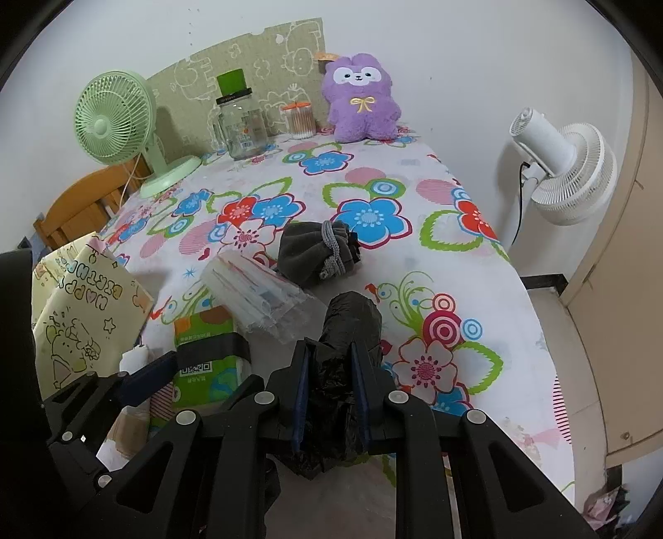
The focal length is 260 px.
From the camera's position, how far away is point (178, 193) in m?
0.41

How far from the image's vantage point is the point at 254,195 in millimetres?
323

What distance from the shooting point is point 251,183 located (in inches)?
13.86

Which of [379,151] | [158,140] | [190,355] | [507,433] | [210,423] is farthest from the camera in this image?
[158,140]

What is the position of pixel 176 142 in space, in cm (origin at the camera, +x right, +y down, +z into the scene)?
(-41.7, -38.6, 52.5)

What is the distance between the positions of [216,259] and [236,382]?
110 mm

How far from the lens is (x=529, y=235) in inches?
28.68

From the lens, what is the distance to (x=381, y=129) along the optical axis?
0.39 meters

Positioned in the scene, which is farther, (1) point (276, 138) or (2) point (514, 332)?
(1) point (276, 138)

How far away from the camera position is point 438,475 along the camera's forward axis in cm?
4.4

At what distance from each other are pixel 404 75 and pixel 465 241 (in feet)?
1.56

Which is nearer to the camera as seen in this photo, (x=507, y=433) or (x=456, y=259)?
(x=507, y=433)

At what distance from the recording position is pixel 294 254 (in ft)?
0.60

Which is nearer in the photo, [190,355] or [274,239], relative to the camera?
[190,355]

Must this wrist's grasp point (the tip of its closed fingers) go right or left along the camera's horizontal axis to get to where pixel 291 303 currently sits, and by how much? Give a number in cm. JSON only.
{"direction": "left", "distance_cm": 2.4}

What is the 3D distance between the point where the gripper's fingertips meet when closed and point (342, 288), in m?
0.07

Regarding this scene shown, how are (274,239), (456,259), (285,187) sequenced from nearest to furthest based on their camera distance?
1. (456,259)
2. (274,239)
3. (285,187)

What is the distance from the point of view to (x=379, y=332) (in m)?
0.14

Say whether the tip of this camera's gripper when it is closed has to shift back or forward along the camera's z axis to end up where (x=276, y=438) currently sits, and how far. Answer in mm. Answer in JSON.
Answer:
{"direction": "back", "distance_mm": 64}

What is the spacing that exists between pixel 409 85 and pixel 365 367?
24.04 inches

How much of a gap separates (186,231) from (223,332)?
21.3cm

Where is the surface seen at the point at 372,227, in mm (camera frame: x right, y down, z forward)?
(41, -54, 238)

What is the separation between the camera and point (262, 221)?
275 millimetres

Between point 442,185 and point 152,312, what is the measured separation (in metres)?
0.36

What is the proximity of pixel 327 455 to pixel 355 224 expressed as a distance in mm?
201

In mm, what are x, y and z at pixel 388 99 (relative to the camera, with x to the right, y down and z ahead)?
(111, -343, 375)

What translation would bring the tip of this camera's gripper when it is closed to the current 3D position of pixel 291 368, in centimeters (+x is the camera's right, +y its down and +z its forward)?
(-1.6, -0.3, -3.2)
